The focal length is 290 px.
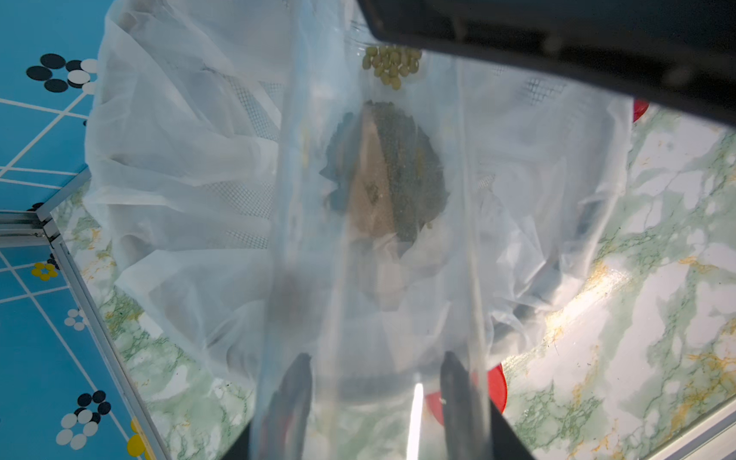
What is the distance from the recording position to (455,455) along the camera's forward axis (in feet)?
0.273

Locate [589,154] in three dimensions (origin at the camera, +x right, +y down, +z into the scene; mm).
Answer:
(89, -28, 112)

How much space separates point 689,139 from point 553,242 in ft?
1.351

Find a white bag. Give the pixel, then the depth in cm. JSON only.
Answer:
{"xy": [195, 141], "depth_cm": 17.1}

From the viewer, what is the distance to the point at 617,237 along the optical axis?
354mm

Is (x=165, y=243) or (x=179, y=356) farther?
(x=179, y=356)

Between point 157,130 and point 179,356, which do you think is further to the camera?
point 179,356

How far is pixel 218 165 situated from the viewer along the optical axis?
0.617 feet

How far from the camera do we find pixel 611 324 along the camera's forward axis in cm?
35.6

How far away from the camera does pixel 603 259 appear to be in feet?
1.168

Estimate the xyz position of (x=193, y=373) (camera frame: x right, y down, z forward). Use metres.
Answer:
(-0.249, 0.190, 0.434)

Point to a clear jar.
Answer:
(373, 274)

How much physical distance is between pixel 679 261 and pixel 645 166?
11.4 centimetres

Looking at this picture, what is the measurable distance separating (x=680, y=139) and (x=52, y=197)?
2.952 feet

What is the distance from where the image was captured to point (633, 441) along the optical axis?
0.356m

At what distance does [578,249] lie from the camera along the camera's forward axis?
10.7 cm

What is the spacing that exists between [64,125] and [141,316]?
27.2 cm

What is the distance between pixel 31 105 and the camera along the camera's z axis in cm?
34.8

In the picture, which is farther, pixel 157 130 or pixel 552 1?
pixel 157 130
